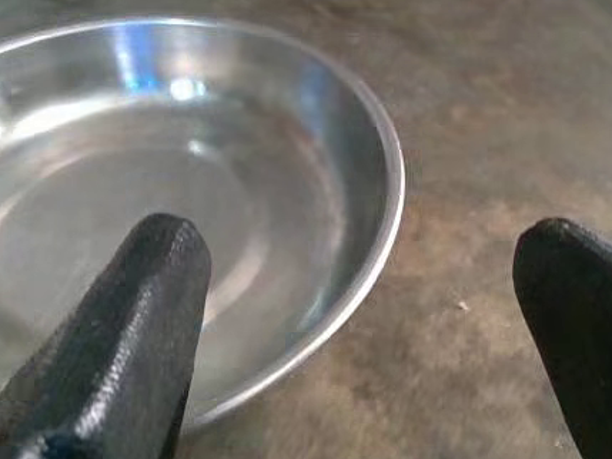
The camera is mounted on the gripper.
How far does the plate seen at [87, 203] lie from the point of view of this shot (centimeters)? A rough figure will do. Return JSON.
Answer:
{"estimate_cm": 20}
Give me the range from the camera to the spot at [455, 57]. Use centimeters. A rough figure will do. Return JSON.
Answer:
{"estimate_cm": 26}
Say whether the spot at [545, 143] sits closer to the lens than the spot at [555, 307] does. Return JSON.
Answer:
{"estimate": false}
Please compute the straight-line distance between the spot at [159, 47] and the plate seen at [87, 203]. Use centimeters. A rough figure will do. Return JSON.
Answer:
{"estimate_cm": 7}
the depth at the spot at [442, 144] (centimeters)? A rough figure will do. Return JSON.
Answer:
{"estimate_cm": 22}
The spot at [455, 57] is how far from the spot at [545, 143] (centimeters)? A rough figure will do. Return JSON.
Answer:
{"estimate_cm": 7}
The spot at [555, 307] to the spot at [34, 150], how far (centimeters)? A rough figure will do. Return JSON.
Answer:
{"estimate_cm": 19}
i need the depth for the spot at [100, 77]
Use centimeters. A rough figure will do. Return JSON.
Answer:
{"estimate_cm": 22}
